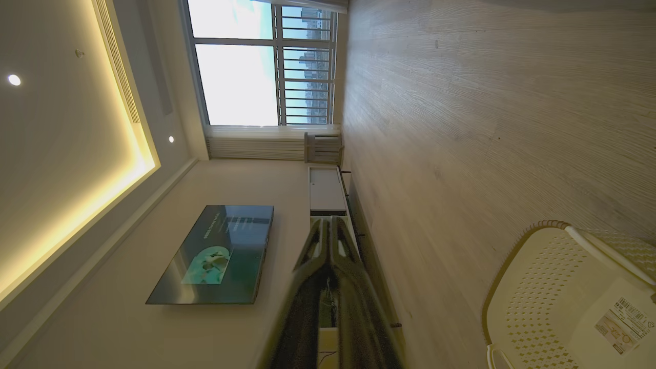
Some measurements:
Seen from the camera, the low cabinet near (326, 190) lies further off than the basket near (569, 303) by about 6.6 feet.
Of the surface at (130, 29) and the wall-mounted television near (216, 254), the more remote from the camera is the surface at (130, 29).
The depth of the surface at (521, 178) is 1.9 feet.
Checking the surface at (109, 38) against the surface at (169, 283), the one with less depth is the surface at (169, 283).
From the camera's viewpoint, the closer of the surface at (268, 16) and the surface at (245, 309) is the surface at (245, 309).
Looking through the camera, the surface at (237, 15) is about 11.9 feet away.
